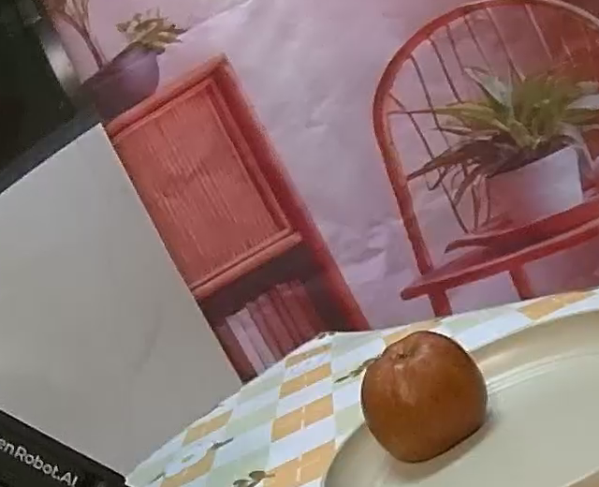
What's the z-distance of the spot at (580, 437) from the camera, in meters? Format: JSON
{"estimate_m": 0.283}
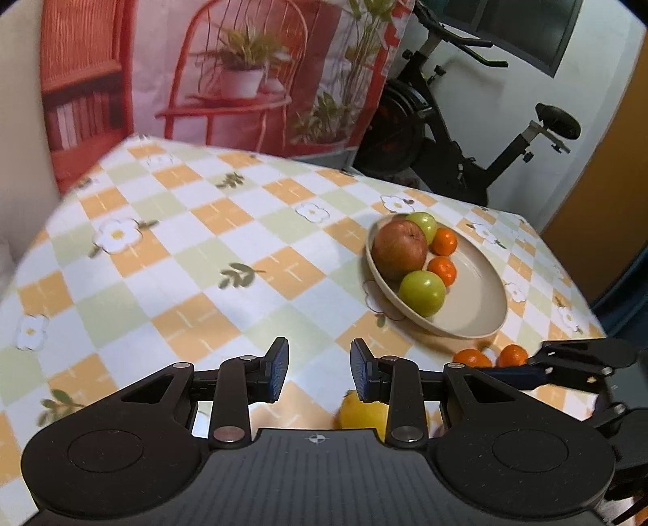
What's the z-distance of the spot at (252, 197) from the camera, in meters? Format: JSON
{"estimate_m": 0.374}
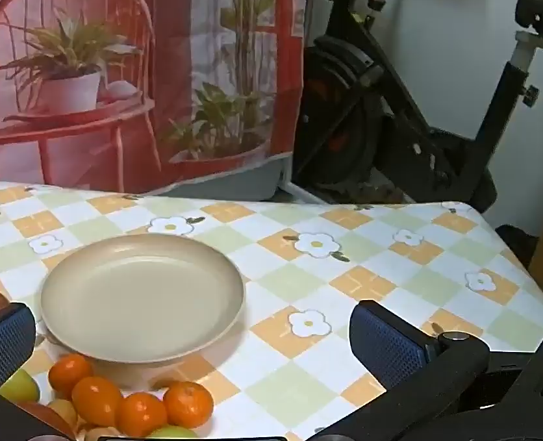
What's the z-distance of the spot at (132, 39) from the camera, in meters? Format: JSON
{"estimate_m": 1.039}
